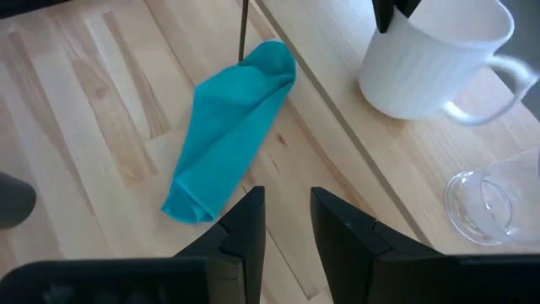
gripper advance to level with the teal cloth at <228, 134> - 26.6 cm
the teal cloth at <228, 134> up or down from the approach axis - down
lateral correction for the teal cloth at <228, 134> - left
